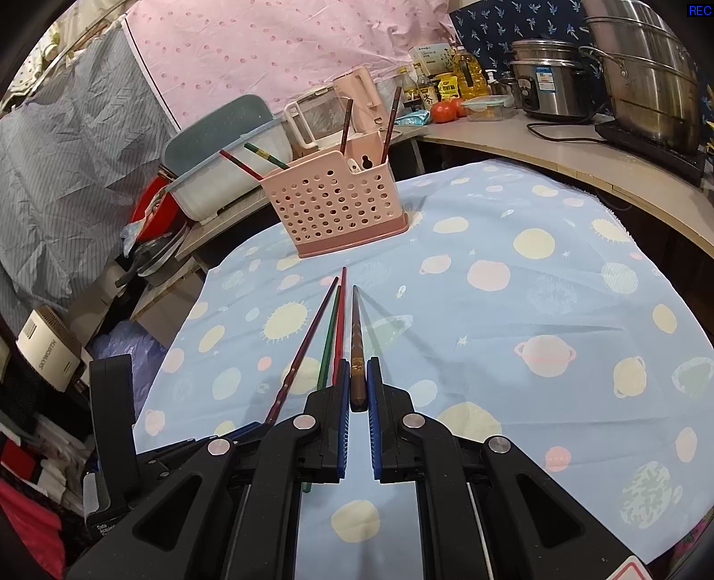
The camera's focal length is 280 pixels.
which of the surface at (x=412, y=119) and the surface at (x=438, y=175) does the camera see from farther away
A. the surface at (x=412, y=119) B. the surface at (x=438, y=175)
A. the surface at (x=412, y=119)
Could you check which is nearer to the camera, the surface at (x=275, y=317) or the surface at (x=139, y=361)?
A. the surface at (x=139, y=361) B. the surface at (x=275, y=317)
B. the surface at (x=275, y=317)
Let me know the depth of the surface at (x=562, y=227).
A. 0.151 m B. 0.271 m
B. 0.271 m
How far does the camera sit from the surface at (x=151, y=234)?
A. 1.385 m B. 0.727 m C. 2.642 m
B. 0.727 m
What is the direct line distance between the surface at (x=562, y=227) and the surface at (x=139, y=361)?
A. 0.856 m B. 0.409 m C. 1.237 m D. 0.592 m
C. 1.237 m
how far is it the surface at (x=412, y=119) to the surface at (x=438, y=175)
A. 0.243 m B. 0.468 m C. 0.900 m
B. 0.468 m
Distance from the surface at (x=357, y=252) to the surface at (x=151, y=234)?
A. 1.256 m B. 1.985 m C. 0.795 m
C. 0.795 m
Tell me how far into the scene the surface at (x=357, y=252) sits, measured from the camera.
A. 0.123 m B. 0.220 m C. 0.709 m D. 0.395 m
D. 0.395 m
